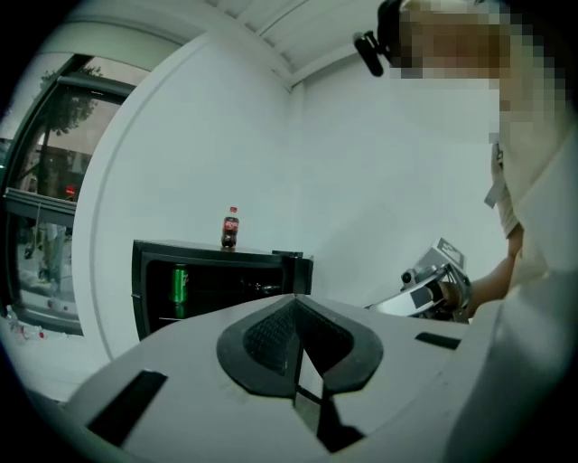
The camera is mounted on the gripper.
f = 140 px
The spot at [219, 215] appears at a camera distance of 61 cm.
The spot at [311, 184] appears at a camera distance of 81 cm.
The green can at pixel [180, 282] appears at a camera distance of 30 cm.
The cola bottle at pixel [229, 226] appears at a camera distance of 49 cm.
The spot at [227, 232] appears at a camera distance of 49 cm.
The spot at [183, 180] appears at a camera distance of 48 cm.
